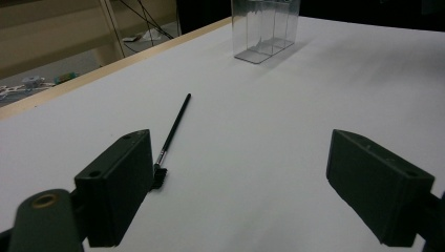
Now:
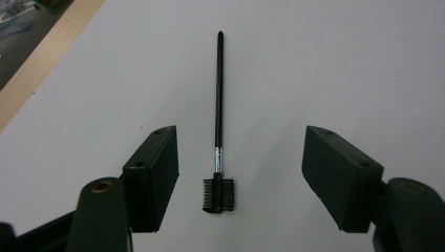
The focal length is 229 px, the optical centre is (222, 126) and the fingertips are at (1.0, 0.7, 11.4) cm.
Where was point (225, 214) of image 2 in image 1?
[152, 193]
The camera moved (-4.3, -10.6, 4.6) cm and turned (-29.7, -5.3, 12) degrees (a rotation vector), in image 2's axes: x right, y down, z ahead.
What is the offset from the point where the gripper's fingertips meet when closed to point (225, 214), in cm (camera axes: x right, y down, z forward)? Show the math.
In image 1: (152, 193)
Lens distortion: small
With the camera's turn undone = (152, 193) rotated by (29.7, 5.3, -12) degrees = (179, 83)
Disparity in y = 83 - 214 = -131 px
Pixels from centre = 83 - 126 = -43 px
Depth = (focal length × move down - pixels from centre × move ahead) / disparity = (229 × (-10.6) - (-43) × 4.6) / (-131) = (-2427.4 - (-197.8)) / (-131) = -2229.6 / (-131) = 17.0 cm
Right of the camera = (x - centre x) × depth / focal length = (225 - 222) × 17.0 / 229 = 0.2 cm
Down from the camera = (y - centre y) × depth / focal length = (214 - 126) × 17.0 / 229 = 6.5 cm
Offset = (right, down, depth) - fingertips = (0.2, 6.5, 17.0) - (1.0, 0.7, 11.4) = (-0.8, 5.8, 5.6) cm
If I closed now, would that point be between the fingertips? no
